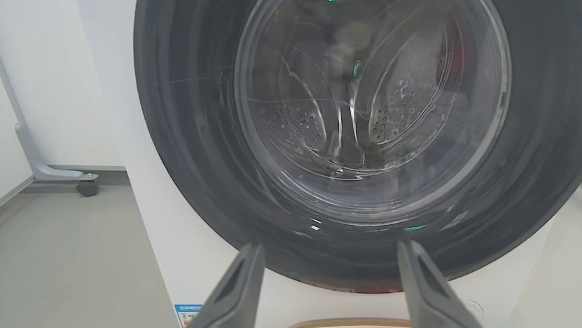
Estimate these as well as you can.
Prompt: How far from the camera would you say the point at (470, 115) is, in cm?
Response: The depth of the point at (470, 115) is 37.0 centimetres.

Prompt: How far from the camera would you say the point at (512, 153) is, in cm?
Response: The depth of the point at (512, 153) is 33.6 centimetres.

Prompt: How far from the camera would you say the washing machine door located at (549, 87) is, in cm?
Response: The depth of the washing machine door located at (549, 87) is 29.2 centimetres.

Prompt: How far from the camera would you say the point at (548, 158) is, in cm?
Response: The depth of the point at (548, 158) is 31.0 centimetres.

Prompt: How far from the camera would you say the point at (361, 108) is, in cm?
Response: The depth of the point at (361, 108) is 40.7 centimetres.

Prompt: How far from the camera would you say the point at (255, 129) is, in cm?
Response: The depth of the point at (255, 129) is 40.1 centimetres.

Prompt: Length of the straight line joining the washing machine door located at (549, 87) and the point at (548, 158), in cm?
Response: The washing machine door located at (549, 87) and the point at (548, 158) sit about 6.9 centimetres from each other.

